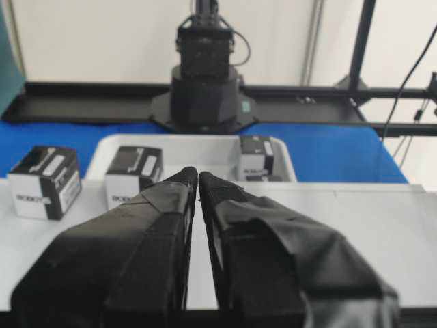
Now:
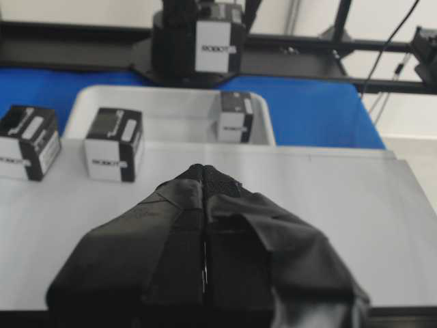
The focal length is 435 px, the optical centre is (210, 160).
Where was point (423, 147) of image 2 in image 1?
out of view
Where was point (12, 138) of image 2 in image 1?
[33, 175]
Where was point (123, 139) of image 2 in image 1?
[143, 173]
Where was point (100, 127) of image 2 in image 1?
[120, 162]
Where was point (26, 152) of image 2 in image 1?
[47, 189]
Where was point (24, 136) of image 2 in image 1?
[44, 172]
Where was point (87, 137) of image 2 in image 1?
[108, 173]
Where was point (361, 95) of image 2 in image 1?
[382, 139]
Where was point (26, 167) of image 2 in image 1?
[46, 204]
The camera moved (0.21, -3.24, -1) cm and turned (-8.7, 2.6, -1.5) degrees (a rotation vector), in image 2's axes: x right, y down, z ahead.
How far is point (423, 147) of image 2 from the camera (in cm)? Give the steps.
In image 1: out of view, so can't triangulate
Depth ≈ 193.6 cm
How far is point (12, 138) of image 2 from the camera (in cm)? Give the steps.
In image 1: (33, 175)
Lens distortion: small
Without the rotation = (33, 175) rotated by (8.7, -2.6, 1.5) degrees = (9, 103)
Disparity in y = 103 - 138 = -35 px
Pixels from centre = 103 - 160 = -57 px
Depth = (focal length · move down - pixels from centre · move ahead) / disparity = (435 · (-3.24) - (-57) · (-1)) / (-35) = (-1409.4 - 57) / (-35) = -1466.4 / (-35) = 41.9 cm
